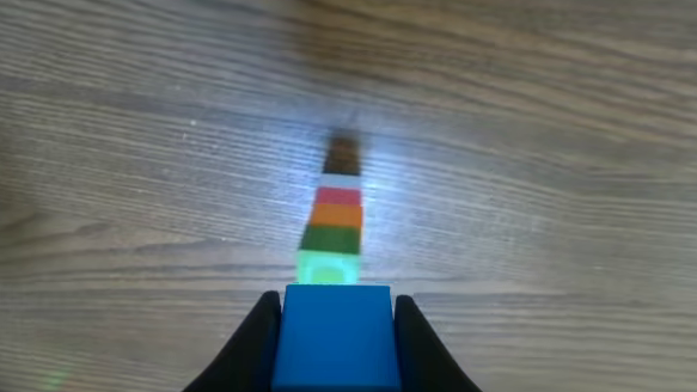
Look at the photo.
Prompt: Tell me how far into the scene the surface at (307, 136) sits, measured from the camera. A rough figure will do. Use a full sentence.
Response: The surface at (307, 136) is at a depth of 10 inches.

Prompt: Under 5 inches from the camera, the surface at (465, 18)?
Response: Nope

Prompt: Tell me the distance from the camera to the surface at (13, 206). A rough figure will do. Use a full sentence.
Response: From the viewpoint of this photo, the surface at (13, 206) is 10 inches away.

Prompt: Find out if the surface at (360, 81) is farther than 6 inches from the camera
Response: Yep

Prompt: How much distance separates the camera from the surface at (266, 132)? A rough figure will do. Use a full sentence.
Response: In this image, the depth of the surface at (266, 132) is roughly 10 inches.

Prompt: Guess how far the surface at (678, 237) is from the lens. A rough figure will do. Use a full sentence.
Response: From the viewpoint of this photo, the surface at (678, 237) is 11 inches away.

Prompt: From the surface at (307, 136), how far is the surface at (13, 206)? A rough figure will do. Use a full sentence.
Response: The actual distance between the surface at (307, 136) and the surface at (13, 206) is close to 8 inches.

